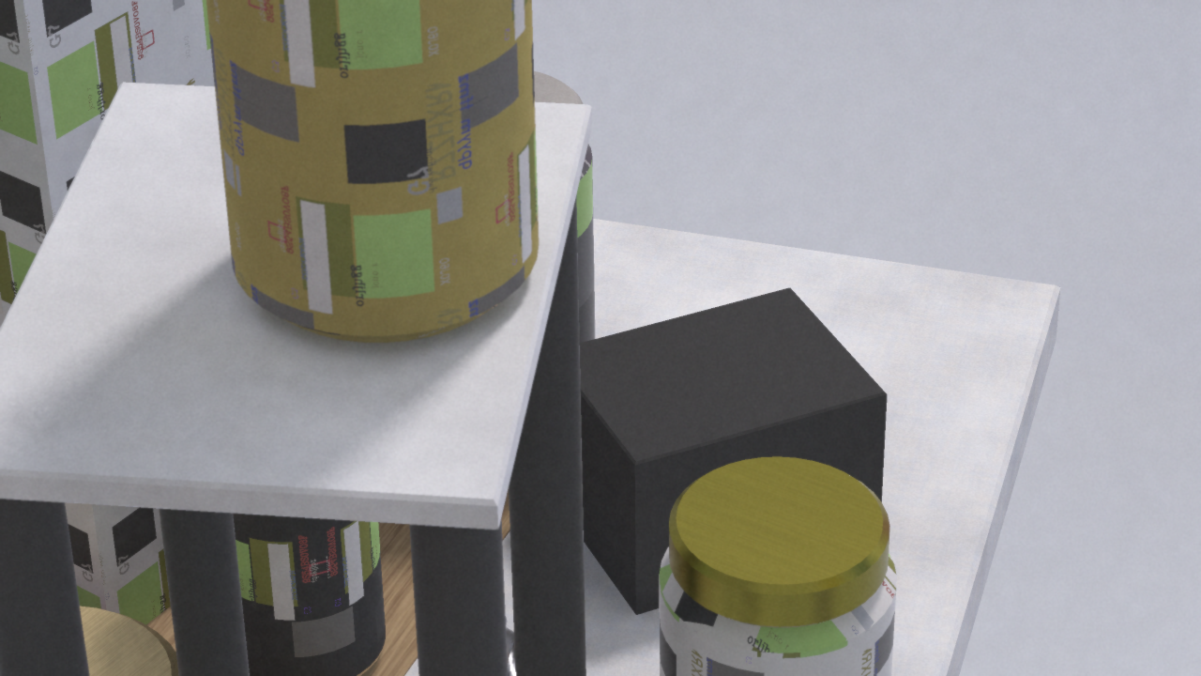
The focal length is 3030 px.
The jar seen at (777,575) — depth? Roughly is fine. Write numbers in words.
eighty-one centimetres
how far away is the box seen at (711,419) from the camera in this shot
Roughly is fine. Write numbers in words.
ninety-nine centimetres
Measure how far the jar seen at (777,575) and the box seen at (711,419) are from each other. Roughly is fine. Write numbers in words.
nineteen centimetres
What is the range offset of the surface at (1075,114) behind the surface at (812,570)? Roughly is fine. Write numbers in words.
two hundred twenty-two centimetres
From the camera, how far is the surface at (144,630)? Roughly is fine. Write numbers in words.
ninety-five centimetres
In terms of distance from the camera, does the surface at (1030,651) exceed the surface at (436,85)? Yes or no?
yes
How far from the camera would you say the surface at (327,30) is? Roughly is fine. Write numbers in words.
sixty-three centimetres
